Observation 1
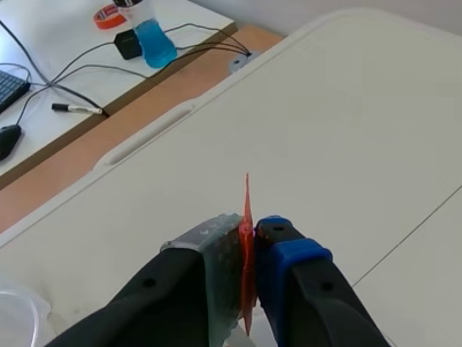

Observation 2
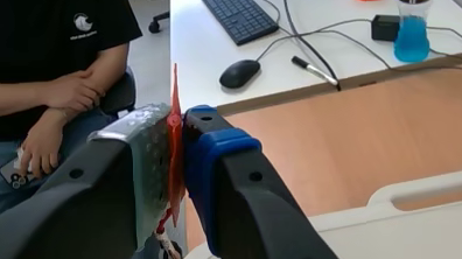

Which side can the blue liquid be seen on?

Right.

